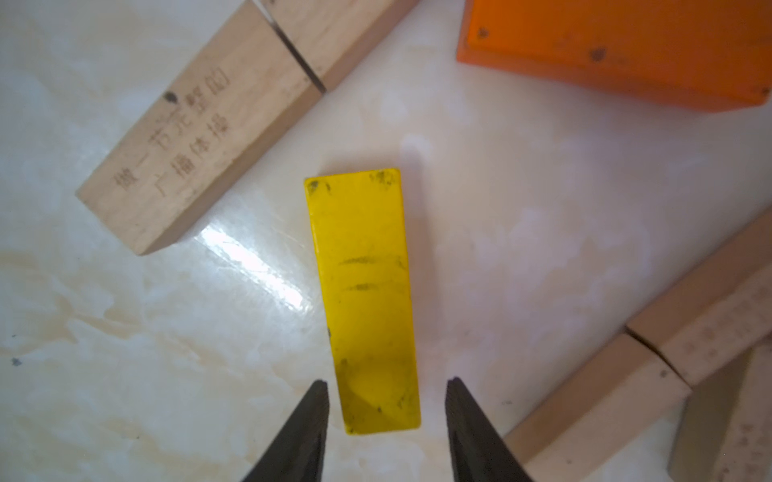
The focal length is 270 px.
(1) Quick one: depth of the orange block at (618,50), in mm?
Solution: 74 millimeters
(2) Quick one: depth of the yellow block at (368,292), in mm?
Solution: 86 millimeters
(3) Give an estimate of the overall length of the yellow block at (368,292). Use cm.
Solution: 8.4 centimeters
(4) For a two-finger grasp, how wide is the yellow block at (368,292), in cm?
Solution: 2.8 centimeters
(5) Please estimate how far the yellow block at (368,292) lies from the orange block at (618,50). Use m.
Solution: 0.095 meters
